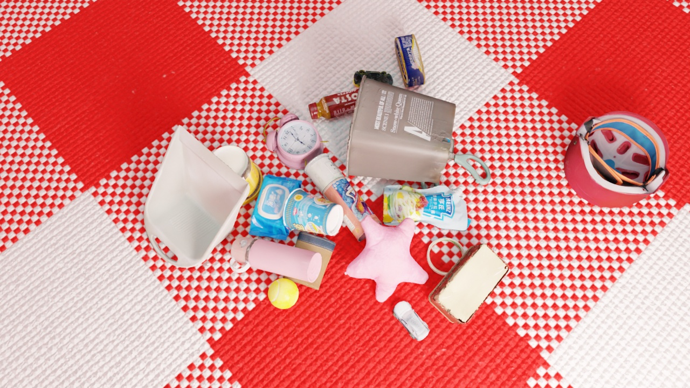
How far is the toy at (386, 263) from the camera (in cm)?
106.9
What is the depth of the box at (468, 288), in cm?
104.9
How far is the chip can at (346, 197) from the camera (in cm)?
114.3
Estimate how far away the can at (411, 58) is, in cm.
128.0
